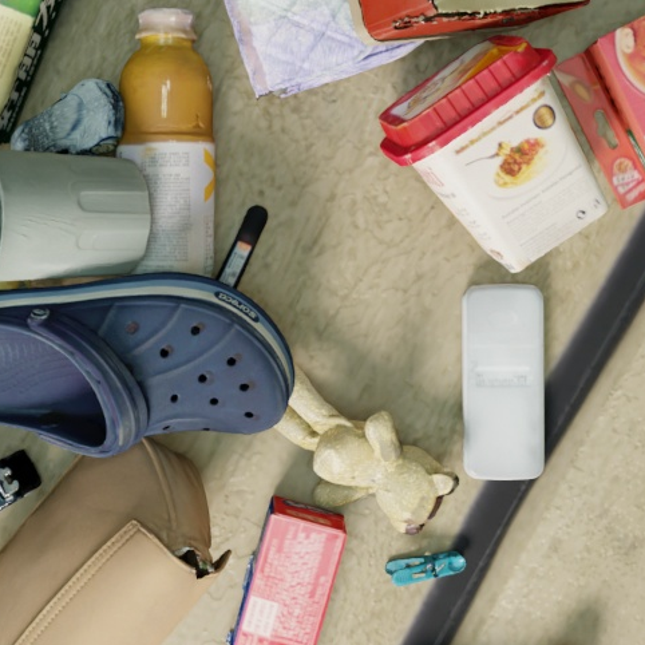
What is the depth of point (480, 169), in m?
0.744
